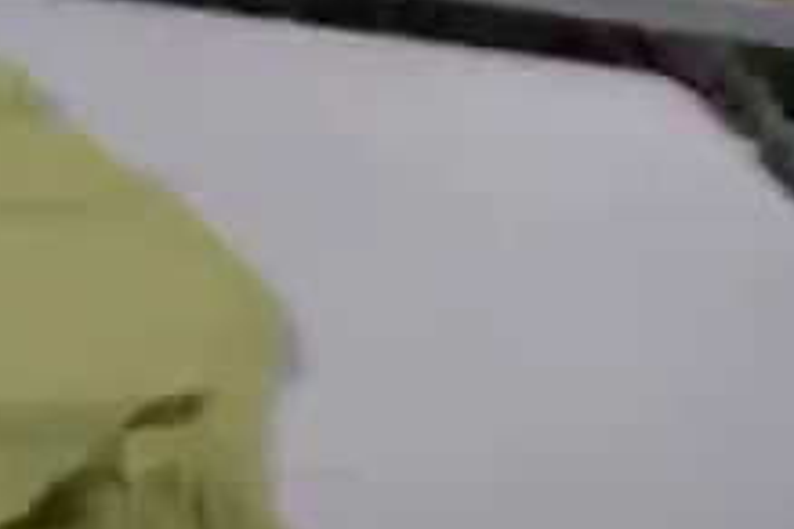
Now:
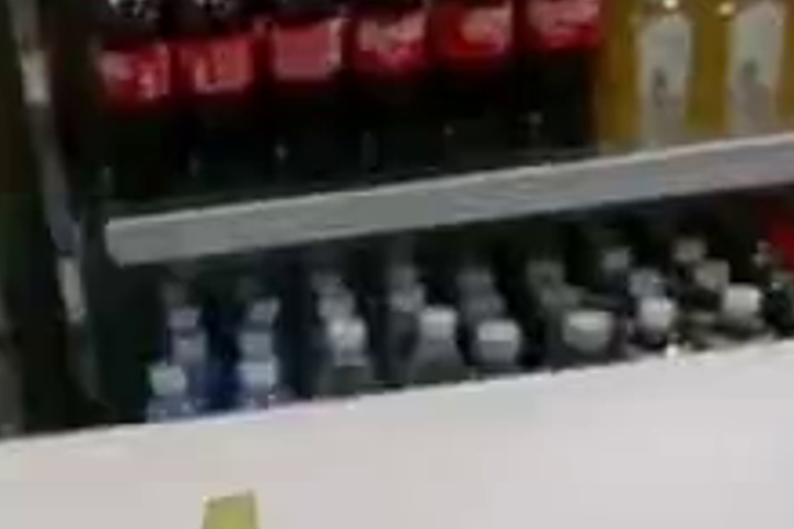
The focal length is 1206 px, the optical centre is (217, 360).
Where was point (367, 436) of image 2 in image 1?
[214, 35]
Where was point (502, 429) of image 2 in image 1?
[314, 53]
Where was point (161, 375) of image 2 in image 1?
hidden
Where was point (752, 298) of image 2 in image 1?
hidden
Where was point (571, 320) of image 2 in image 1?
hidden
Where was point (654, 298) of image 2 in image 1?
hidden
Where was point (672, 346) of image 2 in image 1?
hidden
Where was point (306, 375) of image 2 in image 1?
hidden
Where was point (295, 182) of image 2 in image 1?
out of view
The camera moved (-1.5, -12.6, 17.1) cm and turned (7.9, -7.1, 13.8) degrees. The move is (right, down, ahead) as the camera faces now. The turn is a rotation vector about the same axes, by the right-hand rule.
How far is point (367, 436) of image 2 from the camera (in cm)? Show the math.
Match in image 1: (214, 35)
Lens distortion: small
With the camera's turn undone = (214, 35) rotated by (-7.9, 7.1, -13.8) degrees = (305, 198)
Disparity in y = 198 − 436 = -238 px
Pixels from centre = 198 − 360 = -162 px
Depth = (focal length × move down − pixels from centre × move ahead) ÷ disparity = (1206 × (-12.6) − (-162) × 17.1) ÷ (-238) = (-15195.6 − (-2770.2)) ÷ (-238) = -12425.4 ÷ (-238) = 52.2 cm
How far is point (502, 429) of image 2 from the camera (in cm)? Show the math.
Match in image 1: (314, 53)
Lens distortion: small
With the camera's turn undone = (314, 53) rotated by (-7.9, 7.1, -13.8) degrees = (405, 189)
Disparity in y = 189 − 429 = -240 px
Pixels from centre = 189 − 360 = -171 px
Depth = (focal length × move down − pixels from centre × move ahead) ÷ disparity = (1206 × (-12.6) − (-171) × 17.1) ÷ (-240) = (-15195.6 − (-2924.1)) ÷ (-240) = -12271.5 ÷ (-240) = 51.1 cm
